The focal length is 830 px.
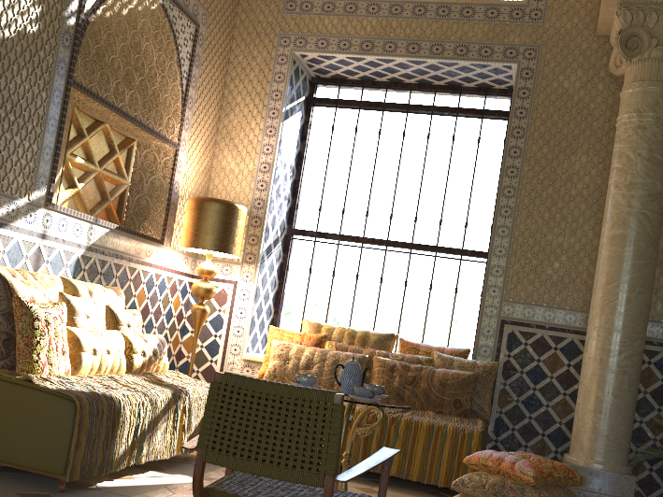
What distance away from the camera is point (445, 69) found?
420 inches

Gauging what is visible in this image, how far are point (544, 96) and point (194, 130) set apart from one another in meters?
4.19

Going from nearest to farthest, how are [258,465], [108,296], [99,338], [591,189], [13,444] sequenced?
[258,465]
[13,444]
[99,338]
[108,296]
[591,189]

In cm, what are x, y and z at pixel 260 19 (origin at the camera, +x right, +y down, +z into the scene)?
(-94, -299, 1097)

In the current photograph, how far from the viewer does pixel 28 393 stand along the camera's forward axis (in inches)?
232

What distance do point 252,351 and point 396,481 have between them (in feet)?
9.19

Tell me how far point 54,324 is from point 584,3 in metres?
7.15

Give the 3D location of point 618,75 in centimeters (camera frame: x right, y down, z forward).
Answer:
(314, -189, 944)

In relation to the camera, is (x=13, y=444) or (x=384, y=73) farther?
(x=384, y=73)

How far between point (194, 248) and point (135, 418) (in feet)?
10.7

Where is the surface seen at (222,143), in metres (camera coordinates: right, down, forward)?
(-1.44, -1.37, 10.86)

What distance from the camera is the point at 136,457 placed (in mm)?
6698

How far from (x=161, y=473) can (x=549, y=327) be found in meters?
4.79

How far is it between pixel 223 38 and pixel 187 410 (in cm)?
528

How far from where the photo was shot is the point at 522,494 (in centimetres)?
710

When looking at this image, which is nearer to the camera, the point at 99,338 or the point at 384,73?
the point at 99,338

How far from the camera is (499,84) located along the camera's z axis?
10931 millimetres

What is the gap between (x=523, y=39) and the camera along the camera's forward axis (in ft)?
33.2

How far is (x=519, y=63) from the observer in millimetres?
10090

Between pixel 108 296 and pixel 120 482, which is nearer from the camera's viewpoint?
pixel 120 482

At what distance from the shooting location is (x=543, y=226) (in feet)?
32.0

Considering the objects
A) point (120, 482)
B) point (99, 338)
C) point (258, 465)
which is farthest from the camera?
point (99, 338)

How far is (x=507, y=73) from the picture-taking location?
34.4ft
